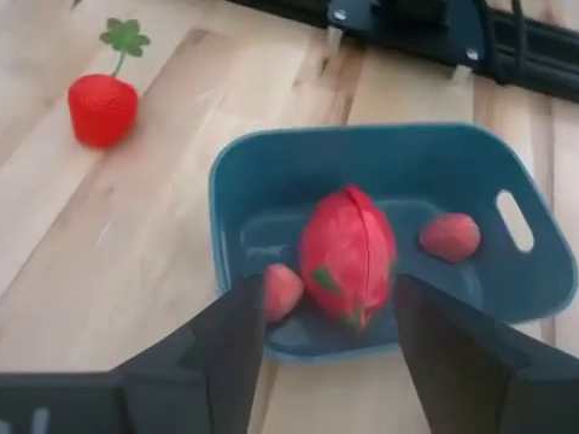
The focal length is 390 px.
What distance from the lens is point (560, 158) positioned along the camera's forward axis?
11.25 inches

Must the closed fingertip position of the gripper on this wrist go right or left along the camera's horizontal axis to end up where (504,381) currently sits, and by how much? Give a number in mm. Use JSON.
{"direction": "right", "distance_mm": 20}

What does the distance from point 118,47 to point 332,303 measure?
20.7 centimetres

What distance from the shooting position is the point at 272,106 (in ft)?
0.909

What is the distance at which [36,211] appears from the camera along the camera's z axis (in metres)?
0.216

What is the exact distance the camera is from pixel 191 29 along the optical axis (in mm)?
310

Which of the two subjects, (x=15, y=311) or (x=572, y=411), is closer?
(x=572, y=411)

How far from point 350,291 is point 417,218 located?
0.088m

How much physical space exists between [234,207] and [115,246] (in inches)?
2.72

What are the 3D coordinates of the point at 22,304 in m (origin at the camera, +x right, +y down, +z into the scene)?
(-0.129, 0.042, 0.190)

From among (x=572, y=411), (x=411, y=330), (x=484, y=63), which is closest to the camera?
(x=572, y=411)

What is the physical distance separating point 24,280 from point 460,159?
23.6cm

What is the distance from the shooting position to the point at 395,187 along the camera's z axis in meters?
0.233

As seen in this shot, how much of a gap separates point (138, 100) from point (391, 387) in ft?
0.770

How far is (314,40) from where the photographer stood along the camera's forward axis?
32.1 centimetres

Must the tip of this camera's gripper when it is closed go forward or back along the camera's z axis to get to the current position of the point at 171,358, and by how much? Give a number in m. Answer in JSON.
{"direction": "back", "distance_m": 0.048}

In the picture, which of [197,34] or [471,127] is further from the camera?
[197,34]

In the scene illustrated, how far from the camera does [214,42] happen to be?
1.000ft

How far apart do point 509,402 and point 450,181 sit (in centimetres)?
18.6

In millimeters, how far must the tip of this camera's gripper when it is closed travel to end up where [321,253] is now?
71

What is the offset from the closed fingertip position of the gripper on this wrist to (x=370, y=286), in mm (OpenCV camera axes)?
(23, 11, 64)

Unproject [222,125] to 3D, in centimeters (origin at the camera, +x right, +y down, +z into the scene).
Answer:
(-4.4, -6.1, 26.3)

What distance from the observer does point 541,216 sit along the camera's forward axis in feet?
0.603

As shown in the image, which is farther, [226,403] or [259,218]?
[259,218]

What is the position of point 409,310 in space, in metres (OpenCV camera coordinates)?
(0.029, 0.023, 0.093)

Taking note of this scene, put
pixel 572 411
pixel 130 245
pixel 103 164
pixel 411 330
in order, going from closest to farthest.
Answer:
pixel 572 411, pixel 411 330, pixel 130 245, pixel 103 164

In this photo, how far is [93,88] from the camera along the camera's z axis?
0.734 ft
